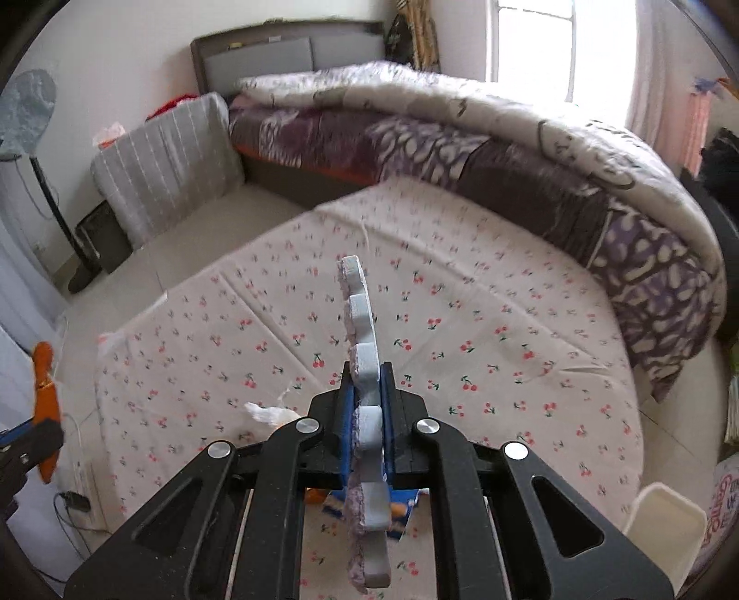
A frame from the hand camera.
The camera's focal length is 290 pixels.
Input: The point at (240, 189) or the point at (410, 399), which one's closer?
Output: the point at (410, 399)
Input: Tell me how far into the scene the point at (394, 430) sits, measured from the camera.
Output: 0.079 metres
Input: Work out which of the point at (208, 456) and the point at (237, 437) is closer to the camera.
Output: the point at (208, 456)
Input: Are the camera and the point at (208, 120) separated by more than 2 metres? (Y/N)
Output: N
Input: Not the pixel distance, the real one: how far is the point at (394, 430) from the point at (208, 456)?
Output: 0.055 metres
